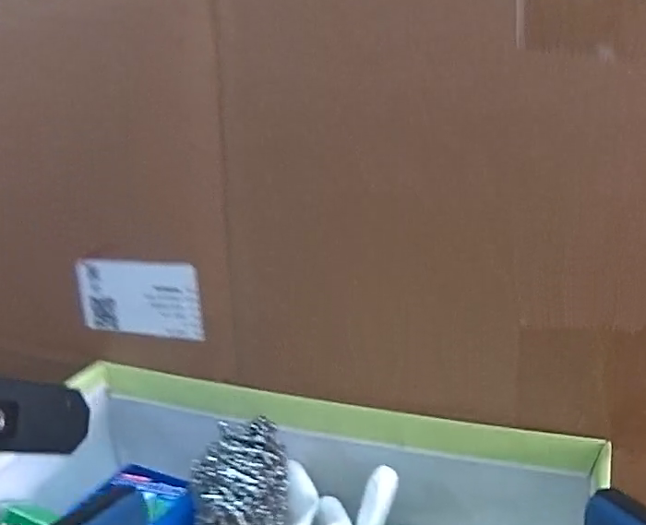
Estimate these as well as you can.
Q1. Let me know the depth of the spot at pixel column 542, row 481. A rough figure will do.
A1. 12 inches or so.

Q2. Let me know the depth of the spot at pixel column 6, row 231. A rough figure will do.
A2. 15 inches or so.

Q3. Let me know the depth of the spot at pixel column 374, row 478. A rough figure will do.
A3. 12 inches or so.

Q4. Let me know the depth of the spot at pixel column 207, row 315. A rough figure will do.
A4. 14 inches or so.

